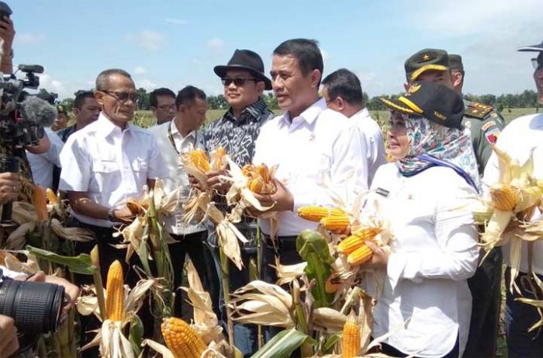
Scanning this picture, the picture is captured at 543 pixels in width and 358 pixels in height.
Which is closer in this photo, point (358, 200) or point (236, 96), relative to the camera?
point (358, 200)

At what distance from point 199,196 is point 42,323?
1434 millimetres

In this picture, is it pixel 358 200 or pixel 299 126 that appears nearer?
pixel 358 200

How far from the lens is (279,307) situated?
1726mm

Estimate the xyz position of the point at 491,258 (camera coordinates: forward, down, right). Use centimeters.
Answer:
(293, 48, 132)

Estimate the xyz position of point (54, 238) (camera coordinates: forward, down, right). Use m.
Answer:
(3.19, 0.38, -1.42)

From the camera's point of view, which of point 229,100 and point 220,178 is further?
point 229,100

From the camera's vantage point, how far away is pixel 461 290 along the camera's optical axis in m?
2.02

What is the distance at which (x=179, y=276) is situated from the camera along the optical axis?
393 centimetres

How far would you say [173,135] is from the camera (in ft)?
13.6

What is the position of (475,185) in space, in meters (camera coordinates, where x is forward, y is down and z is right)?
(2.00, 0.03, 0.84)

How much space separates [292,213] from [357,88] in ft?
7.21

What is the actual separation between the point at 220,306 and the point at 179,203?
80 cm

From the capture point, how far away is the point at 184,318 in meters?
4.44

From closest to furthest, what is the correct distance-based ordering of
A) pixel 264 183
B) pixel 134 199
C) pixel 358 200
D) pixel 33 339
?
pixel 33 339
pixel 358 200
pixel 264 183
pixel 134 199

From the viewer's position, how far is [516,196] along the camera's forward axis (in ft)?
6.29

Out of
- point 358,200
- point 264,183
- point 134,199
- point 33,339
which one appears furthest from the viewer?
point 134,199

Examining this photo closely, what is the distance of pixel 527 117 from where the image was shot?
7.92ft

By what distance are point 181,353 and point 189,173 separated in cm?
143

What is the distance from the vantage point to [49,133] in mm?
4148

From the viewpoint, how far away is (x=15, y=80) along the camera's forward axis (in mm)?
2416

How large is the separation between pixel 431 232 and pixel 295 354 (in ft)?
2.45

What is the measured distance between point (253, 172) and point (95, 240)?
1.43 meters
